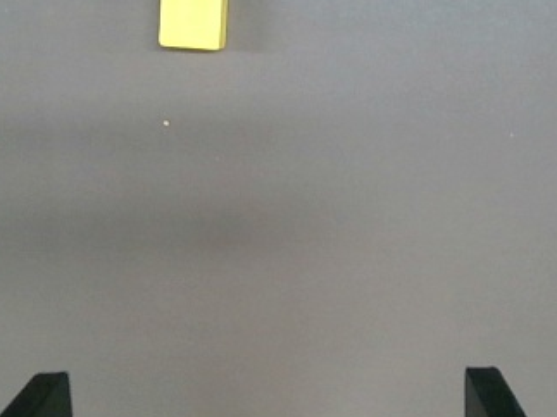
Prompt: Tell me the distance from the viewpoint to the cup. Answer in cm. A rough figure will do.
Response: I don't see any cup in this image.

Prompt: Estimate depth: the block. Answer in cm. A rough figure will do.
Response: 53 cm

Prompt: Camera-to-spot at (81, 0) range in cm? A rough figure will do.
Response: 59 cm

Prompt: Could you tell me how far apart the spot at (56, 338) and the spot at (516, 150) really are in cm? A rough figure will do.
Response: 47 cm

